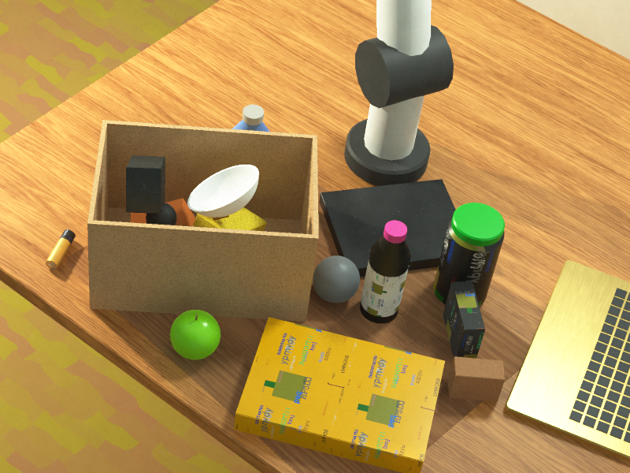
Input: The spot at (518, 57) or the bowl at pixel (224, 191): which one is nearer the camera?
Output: The bowl at pixel (224, 191)
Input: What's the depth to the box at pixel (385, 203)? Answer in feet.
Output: 6.7 feet
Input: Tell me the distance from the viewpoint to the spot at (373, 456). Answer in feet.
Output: 5.6 feet
